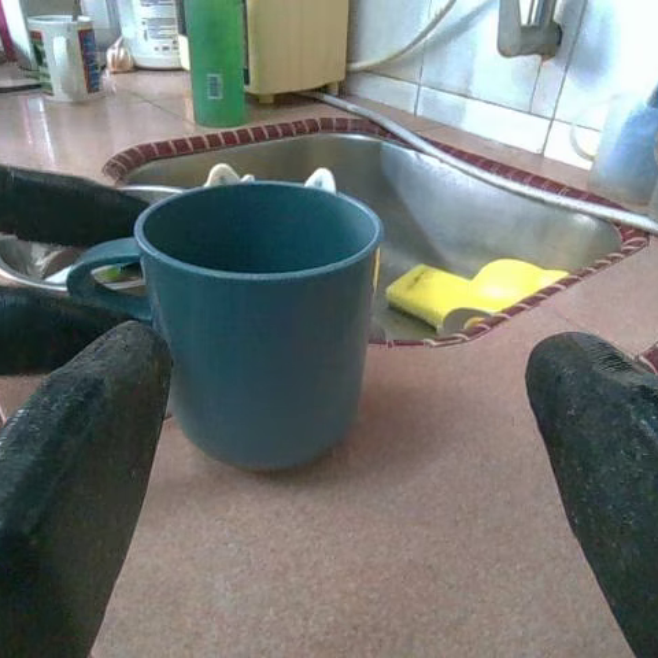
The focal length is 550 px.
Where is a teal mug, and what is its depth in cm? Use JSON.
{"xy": [296, 247], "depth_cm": 23.2}
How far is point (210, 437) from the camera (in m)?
0.199
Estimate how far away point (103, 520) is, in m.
0.069
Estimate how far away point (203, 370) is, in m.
0.178
